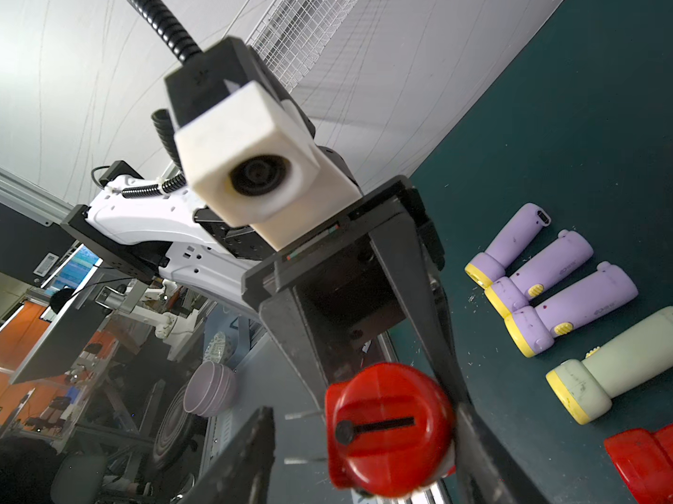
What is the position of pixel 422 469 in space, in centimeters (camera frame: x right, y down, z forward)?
(2.3, 5.3, 8.4)

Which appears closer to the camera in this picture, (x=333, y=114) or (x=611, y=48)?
(x=611, y=48)

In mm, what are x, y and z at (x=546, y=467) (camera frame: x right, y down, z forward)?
(198, 189, 291)

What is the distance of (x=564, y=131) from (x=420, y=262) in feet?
1.60

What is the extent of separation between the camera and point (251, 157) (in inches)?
3.47

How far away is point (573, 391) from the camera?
0.871 feet

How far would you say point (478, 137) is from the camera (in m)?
0.60

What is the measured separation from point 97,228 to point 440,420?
0.43 m

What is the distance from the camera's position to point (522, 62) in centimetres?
62.0

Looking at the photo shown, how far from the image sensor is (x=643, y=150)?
0.36 metres

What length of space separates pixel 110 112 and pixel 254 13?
0.31 meters

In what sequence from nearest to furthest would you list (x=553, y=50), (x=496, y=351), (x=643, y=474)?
(x=643, y=474), (x=496, y=351), (x=553, y=50)

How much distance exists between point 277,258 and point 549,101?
1.896 feet

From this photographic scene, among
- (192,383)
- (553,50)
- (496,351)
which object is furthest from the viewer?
(192,383)

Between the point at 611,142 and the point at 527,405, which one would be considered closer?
the point at 527,405

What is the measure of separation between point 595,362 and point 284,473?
49.5 cm

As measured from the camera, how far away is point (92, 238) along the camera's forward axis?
38.8 centimetres

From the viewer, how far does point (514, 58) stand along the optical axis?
649 mm

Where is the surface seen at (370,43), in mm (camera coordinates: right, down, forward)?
(69, -381, 607)

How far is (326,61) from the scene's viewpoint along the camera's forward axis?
0.61 meters

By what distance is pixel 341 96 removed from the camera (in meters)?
0.65

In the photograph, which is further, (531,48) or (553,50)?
(531,48)
